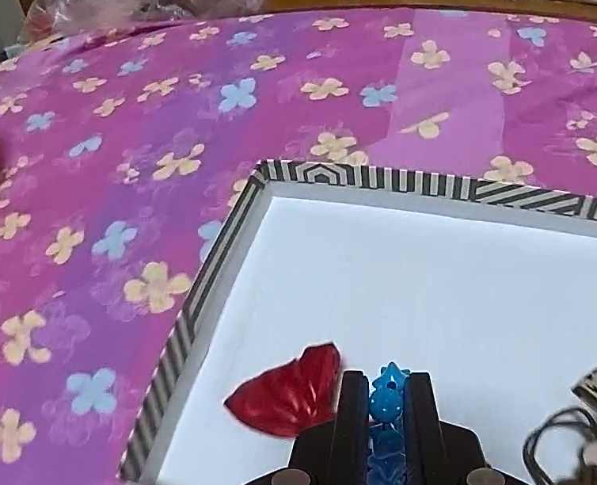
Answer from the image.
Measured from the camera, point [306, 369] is 0.244m away.
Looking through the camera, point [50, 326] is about 0.310m away.
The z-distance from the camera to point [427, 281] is 0.287m.
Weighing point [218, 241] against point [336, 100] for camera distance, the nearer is point [218, 241].
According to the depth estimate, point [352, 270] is 0.303m from the camera.
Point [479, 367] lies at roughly 0.246m from the camera.
